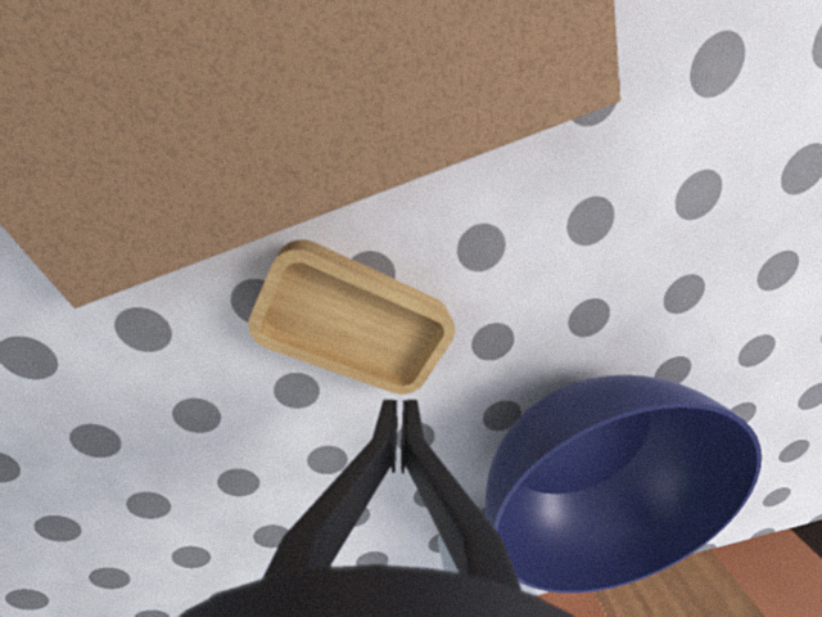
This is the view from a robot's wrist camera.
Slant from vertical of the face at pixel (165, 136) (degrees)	90
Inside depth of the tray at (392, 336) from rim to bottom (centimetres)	0.9
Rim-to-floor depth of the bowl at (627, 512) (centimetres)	4.2
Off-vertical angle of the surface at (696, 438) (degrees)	31
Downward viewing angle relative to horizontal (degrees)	62
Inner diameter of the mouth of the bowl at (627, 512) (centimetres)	12.2
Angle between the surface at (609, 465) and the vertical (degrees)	90
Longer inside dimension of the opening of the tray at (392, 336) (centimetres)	6.7
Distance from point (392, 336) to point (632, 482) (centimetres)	17.4
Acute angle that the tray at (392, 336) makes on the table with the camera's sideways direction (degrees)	29
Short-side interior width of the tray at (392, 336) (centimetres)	3.5
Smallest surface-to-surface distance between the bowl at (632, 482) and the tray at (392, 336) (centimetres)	4.7
